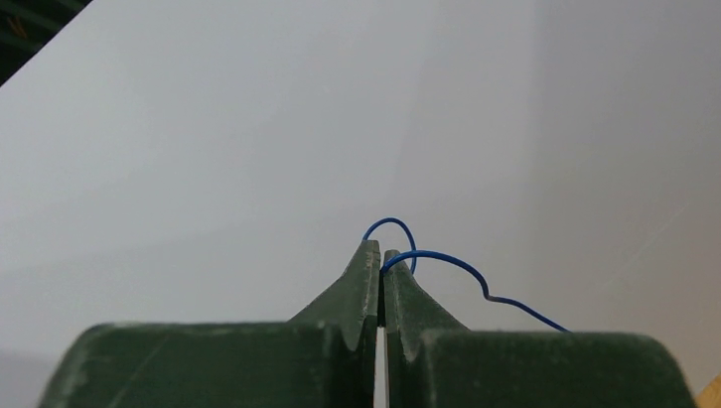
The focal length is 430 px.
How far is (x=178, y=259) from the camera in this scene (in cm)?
53.2

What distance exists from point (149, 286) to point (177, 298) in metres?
0.04

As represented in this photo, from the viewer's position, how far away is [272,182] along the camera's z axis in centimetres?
52.8

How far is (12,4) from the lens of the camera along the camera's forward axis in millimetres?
1975

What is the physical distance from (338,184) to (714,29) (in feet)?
1.76

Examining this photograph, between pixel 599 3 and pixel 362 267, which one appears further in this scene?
pixel 599 3

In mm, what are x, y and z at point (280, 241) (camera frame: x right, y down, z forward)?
(-98, 47, 538)

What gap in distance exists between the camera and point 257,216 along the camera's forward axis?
53.2 centimetres

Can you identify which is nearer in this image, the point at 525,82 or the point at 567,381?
the point at 567,381

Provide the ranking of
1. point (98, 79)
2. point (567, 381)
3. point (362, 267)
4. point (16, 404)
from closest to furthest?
point (567, 381)
point (362, 267)
point (98, 79)
point (16, 404)

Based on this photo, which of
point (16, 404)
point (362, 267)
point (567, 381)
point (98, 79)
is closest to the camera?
point (567, 381)

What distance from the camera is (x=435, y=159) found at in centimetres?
53.7

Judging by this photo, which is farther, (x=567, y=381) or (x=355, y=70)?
(x=355, y=70)

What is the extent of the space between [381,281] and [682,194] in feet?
2.07

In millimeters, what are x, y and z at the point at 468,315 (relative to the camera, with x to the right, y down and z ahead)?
(145, 149, 568)

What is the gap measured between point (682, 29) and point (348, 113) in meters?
0.45

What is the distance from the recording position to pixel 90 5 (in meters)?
0.49

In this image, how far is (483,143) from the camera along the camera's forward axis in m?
0.54

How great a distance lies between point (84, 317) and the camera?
1.745 feet

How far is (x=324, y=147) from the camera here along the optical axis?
1.728 feet

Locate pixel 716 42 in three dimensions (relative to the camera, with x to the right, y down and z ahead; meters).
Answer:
(0.473, -0.215, 0.536)

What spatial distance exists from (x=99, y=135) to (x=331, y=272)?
1.030ft

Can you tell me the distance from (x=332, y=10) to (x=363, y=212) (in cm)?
24.5
